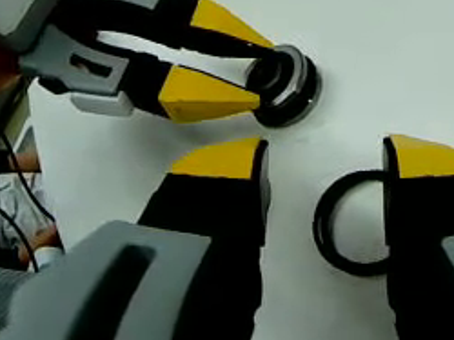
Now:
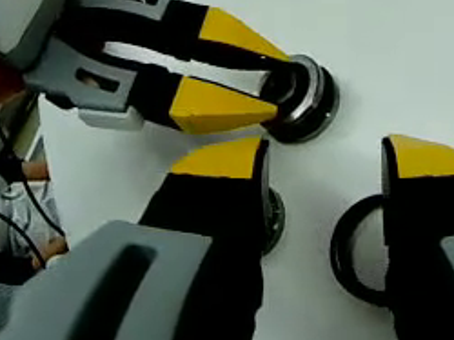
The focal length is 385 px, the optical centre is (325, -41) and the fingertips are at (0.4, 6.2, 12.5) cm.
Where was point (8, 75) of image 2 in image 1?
[4, 59]
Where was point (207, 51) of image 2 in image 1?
[197, 39]
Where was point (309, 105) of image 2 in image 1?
[292, 91]
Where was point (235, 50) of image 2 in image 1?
[224, 37]
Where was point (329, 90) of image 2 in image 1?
[312, 77]
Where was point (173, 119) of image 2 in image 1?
[162, 105]
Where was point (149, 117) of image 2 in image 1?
[139, 104]
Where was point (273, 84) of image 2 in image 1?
[259, 72]
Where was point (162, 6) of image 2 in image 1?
out of view
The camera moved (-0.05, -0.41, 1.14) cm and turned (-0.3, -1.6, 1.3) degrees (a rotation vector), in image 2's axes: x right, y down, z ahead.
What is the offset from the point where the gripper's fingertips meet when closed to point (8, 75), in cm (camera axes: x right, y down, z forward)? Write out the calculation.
In image 1: (4, 59)
Lens distortion: too large to triangulate
Depth by eye ~ 14.3 cm
Right of the camera ~ -16.5 cm
Down from the camera ~ 6.1 cm
Offset = (right, down, depth) - fingertips = (-16.5, 6.1, 14.3) - (0.4, 6.2, 12.5) = (-16.9, -0.1, 1.8) cm
If I closed now, would that point be between the fingertips? no
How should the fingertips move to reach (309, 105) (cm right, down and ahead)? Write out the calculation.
In image 1: (292, 91)
Lens distortion: too large to triangulate
Depth by eye ~ 16.3 cm
Right of the camera ~ -0.7 cm
Down from the camera ~ 6.5 cm
Offset = (right, down, depth) - fingertips = (-0.7, 6.5, 16.3) - (0.4, 6.2, 12.5) = (-1.1, 0.3, 3.8) cm
If I closed now, would that point be between the fingertips? no
